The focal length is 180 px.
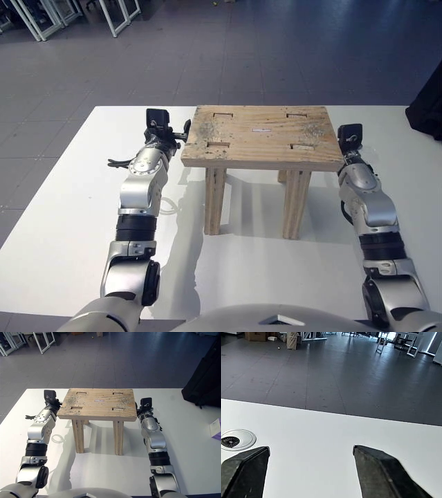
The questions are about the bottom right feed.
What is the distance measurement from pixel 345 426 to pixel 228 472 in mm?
322

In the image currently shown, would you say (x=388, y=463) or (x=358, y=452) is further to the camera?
(x=358, y=452)

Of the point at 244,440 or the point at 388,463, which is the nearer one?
the point at 388,463

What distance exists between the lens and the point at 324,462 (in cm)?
26.8

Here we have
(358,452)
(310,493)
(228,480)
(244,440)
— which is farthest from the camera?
(244,440)

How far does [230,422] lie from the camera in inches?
12.12

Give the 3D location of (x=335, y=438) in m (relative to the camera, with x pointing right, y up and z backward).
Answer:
(0.007, -0.044, -0.333)

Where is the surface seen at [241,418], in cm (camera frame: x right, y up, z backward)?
(-17.1, -0.6, -32.6)

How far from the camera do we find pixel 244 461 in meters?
0.067

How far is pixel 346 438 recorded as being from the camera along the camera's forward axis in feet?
1.116

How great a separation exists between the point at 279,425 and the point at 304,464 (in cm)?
11.1

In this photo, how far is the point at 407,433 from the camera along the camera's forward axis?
40.6 centimetres

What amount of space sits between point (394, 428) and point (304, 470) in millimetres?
250

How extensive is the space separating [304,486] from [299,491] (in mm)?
11

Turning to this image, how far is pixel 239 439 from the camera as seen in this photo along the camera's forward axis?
0.272m

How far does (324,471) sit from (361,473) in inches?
6.79

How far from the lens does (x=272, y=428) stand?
0.318 m

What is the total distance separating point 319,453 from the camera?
285 millimetres

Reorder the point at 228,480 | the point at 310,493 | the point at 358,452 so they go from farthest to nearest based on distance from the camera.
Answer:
1. the point at 310,493
2. the point at 358,452
3. the point at 228,480

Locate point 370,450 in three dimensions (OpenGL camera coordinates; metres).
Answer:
(0.019, -0.018, -0.089)

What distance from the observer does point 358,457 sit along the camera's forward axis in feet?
0.321

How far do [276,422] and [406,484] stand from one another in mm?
307

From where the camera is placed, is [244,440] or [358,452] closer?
[358,452]
